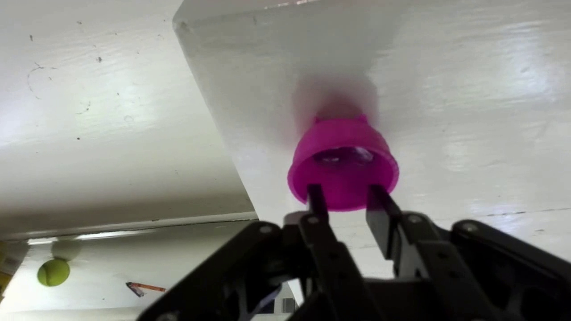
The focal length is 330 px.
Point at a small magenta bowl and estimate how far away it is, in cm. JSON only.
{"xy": [341, 133], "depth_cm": 16.5}
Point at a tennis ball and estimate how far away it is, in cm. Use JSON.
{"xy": [54, 272], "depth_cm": 76.5}
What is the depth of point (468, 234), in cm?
11.7
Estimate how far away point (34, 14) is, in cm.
36.0
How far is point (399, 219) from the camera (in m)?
0.132
